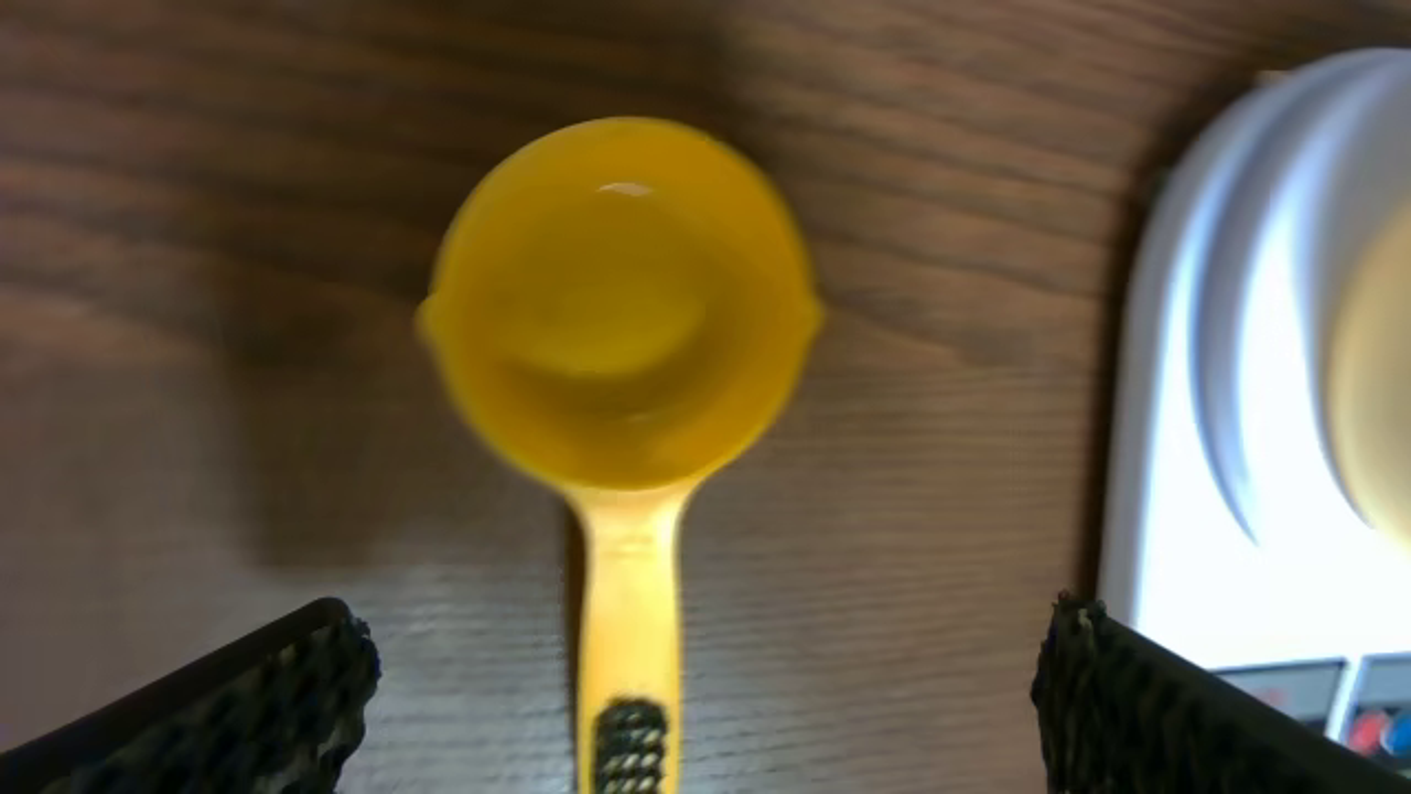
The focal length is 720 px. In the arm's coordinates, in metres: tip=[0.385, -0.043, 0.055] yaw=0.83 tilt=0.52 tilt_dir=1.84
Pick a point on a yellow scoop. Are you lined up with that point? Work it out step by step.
Yellow scoop: pixel (620, 318)
Going straight down, the gripper lands at: (640, 568)
Gap right in the picture ≈ -0.001 m
Gap up in the picture ≈ 0.049 m
Picture right, in the arm's axes = (cos(yaw), sin(yaw)) = (cos(0.83), sin(0.83)) = (0.675, 0.738)
Picture up, in the arm's axes = (-sin(yaw), cos(yaw)) = (-0.738, 0.675)
Move = gap right * picture right + gap up * picture up = -0.001 * (0.675, 0.738) + 0.049 * (-0.738, 0.675) = (-0.037, 0.032) m
New position = tip + move = (0.385, -0.043) + (-0.037, 0.032) = (0.348, -0.011) m
Distance to move = sqrt((-0.037)^2 + 0.032^2) = 0.049 m
Lined up (within 0.02 m)? 0.049 >= 0.02, so no
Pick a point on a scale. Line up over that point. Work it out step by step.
Scale: pixel (1251, 576)
Going straight down, the gripper lands at: (640, 568)
Gap right in the picture ≈ 0.158 m
Gap up in the picture ≈ -0.013 m
Picture right, in the arm's axes = (cos(yaw), sin(yaw)) = (cos(0.83), sin(0.83)) = (0.675, 0.738)
Picture up, in the arm's axes = (-sin(yaw), cos(yaw)) = (-0.738, 0.675)
Move = gap right * picture right + gap up * picture up = 0.158 * (0.675, 0.738) + (-0.013) * (-0.738, 0.675) = (0.116, 0.108) m
New position = tip + move = (0.385, -0.043) + (0.116, 0.108) = (0.501, 0.065) m
Distance to move = sqrt(0.116^2 + 0.108^2) = 0.158 m
Lined up to begin with (within 0.02 m)? 0.158 >= 0.02, so no
